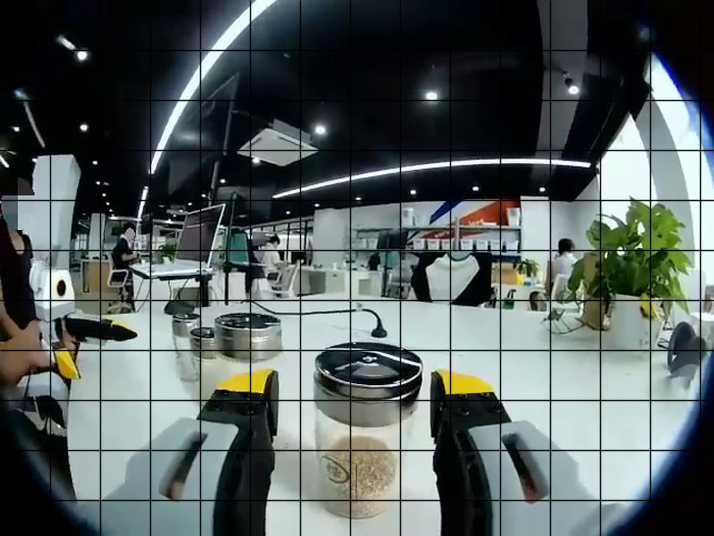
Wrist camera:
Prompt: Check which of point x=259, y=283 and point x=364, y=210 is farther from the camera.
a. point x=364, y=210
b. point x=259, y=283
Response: a. point x=364, y=210

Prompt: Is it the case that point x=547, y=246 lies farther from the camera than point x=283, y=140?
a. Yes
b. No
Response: a. Yes

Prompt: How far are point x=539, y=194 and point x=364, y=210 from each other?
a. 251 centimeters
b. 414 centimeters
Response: b. 414 centimeters

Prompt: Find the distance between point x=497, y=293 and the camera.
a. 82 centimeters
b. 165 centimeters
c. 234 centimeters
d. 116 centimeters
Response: c. 234 centimeters

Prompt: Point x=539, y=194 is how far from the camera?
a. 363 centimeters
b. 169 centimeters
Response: a. 363 centimeters

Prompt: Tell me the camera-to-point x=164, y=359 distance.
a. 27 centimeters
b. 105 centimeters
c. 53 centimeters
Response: a. 27 centimeters

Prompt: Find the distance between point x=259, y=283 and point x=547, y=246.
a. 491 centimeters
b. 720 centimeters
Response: a. 491 centimeters

